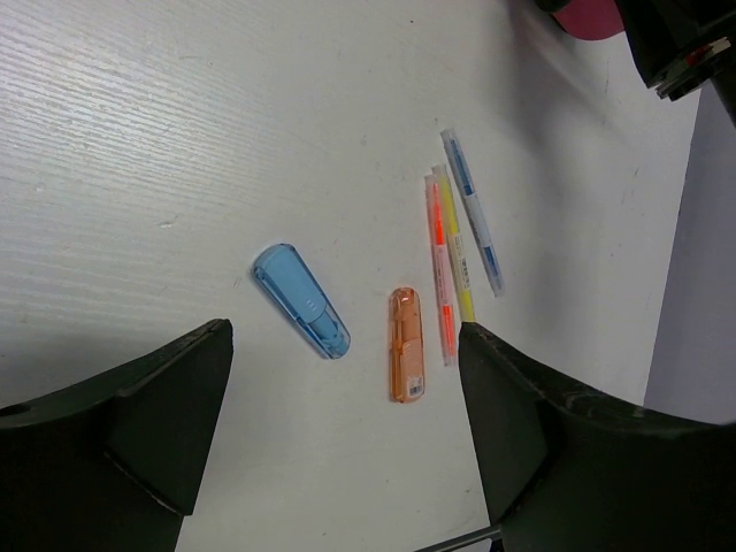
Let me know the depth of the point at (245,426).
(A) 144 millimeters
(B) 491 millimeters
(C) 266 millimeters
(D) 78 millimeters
C
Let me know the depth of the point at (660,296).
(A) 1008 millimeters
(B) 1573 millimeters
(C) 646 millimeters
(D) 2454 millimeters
C
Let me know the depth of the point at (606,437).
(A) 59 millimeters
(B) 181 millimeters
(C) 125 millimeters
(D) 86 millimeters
A
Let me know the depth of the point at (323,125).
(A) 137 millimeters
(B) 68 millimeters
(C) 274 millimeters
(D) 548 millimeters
C
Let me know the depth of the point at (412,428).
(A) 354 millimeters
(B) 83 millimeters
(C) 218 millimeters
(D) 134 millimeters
A
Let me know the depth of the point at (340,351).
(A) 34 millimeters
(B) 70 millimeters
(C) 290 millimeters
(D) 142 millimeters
C
